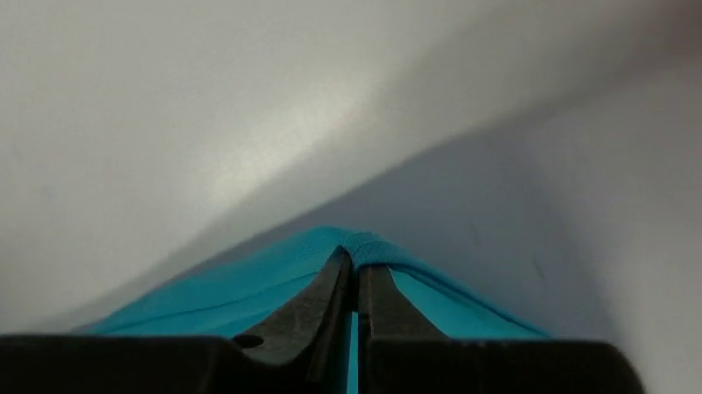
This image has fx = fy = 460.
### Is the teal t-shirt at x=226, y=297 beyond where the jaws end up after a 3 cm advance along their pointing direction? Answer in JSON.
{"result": true}

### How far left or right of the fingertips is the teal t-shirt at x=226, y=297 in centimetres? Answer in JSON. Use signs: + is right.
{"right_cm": -8.1}

